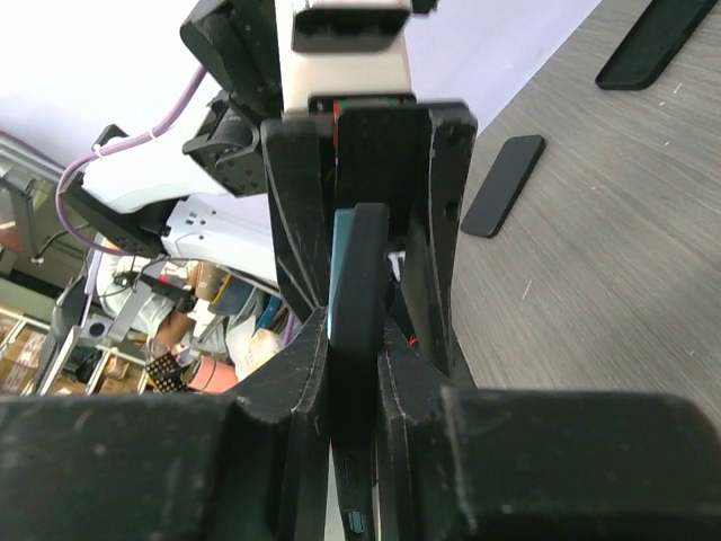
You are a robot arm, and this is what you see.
[INFO] the spot at 528,448 z distance from camera: 3.2 cm
[INFO] the spot at 118,241 depth estimate: 47.5 cm
[INFO] distance between the spot at 118,241 and the spot at 528,448: 52.4 cm
[INFO] the spot at 355,136 z distance from camera: 19.0 cm
[INFO] the spot at 430,112 observed depth: 18.7 cm
